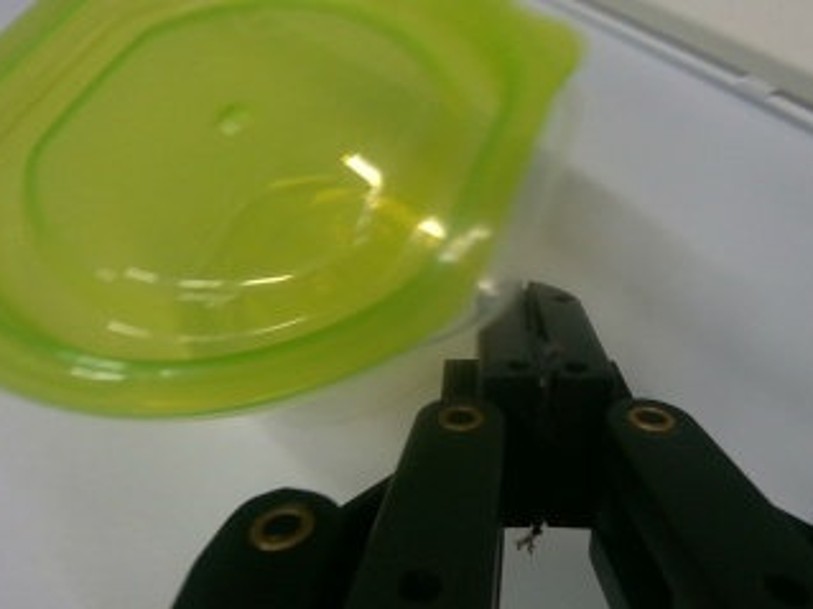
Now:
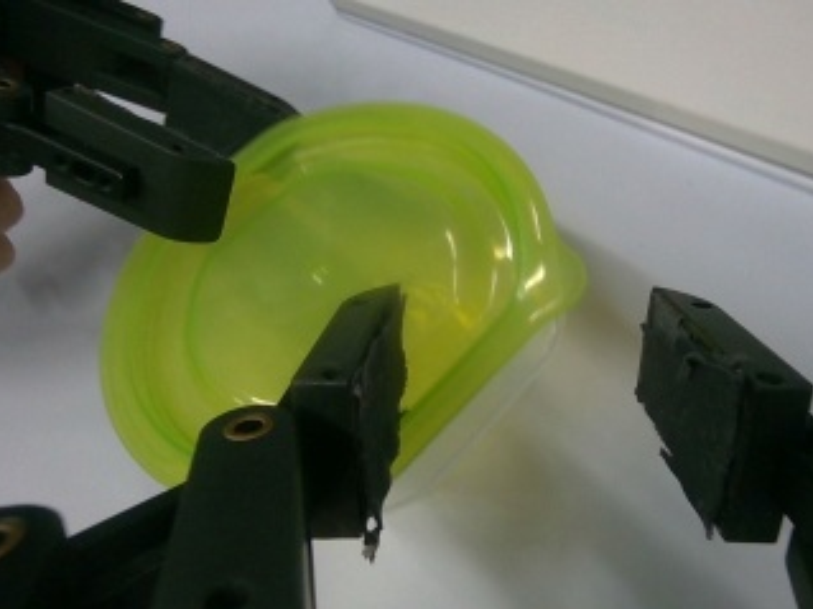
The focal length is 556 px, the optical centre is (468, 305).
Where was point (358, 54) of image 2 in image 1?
out of view
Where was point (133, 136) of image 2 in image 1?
moved
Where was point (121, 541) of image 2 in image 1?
on the gripper
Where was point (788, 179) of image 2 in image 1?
out of view
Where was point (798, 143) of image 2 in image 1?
out of view
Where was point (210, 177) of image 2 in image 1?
moved
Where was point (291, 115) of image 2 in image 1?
moved
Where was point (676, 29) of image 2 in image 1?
out of view
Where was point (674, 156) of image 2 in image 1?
out of view
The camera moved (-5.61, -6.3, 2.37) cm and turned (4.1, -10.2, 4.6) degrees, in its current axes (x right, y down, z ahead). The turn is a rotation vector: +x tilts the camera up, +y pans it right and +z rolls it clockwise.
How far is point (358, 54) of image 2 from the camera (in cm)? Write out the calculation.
In image 1: out of view, so can't triangulate
Depth by eye ≈ 27.8 cm
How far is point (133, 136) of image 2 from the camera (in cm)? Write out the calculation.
In image 1: it moved, so can't triangulate
Depth by eye ≈ 12.0 cm
